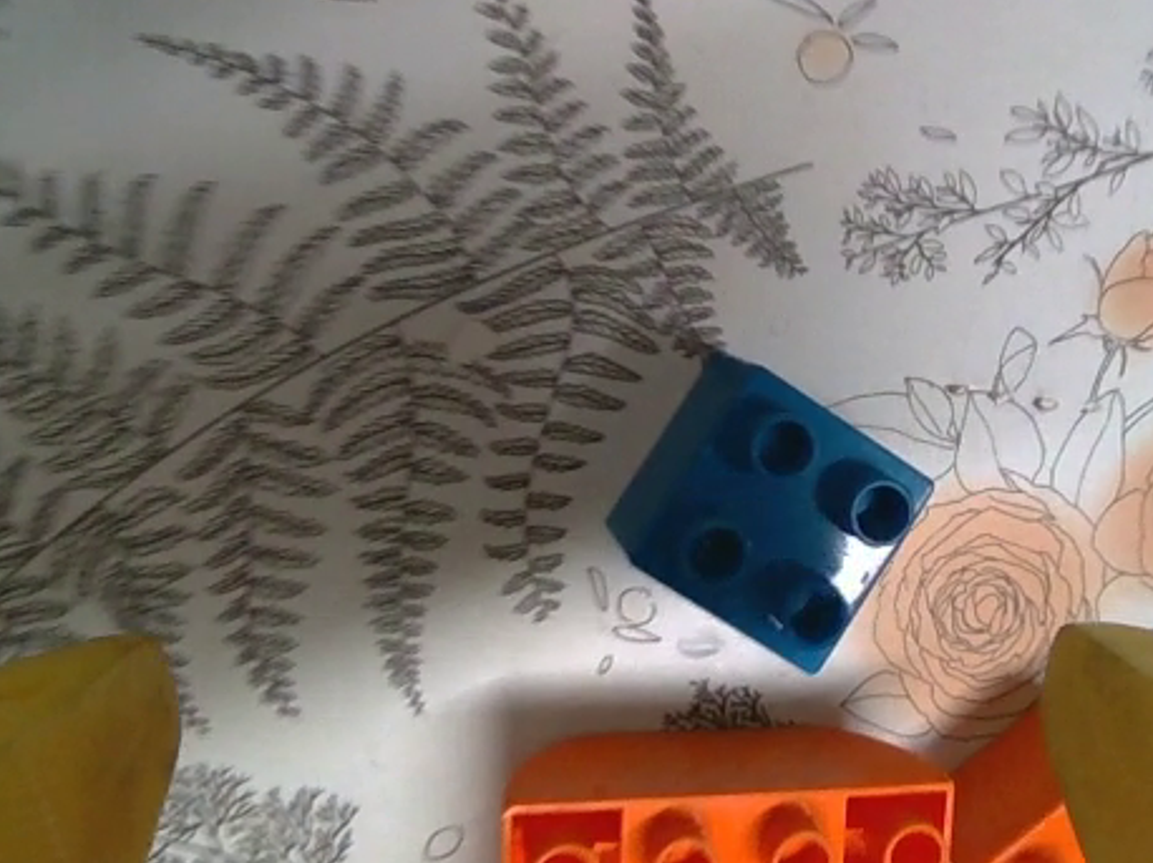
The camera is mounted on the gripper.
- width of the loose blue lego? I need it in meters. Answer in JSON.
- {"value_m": 0.034}
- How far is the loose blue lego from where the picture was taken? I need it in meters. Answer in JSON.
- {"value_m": 0.129}
